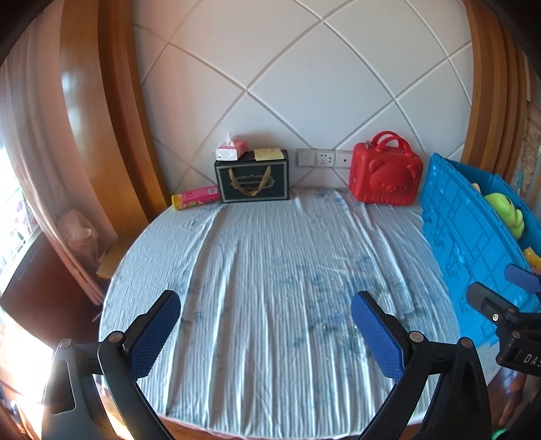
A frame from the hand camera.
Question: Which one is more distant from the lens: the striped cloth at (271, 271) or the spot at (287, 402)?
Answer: striped cloth at (271, 271)

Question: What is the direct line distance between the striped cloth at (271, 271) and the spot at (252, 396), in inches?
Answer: 13.2

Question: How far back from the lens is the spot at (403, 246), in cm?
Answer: 59.4

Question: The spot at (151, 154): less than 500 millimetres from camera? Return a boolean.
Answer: False

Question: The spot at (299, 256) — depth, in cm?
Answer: 60.3

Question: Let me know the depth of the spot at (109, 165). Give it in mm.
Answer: 695

